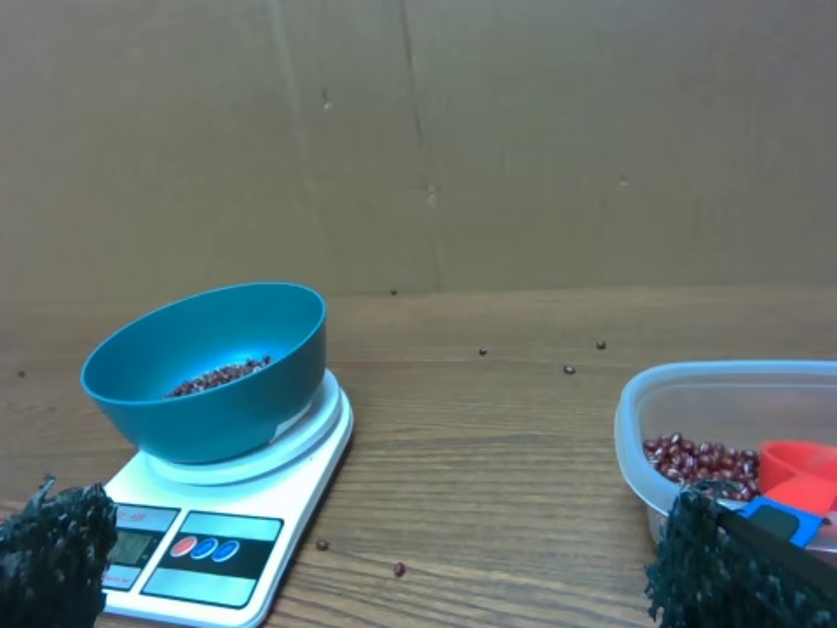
After flipping this image so left swaps with right, is the bowl at (204, 370) on the right or left? Right
To move the scale at (217, 534) farther from the middle of the picture, which way would it have to go, left or right? Left
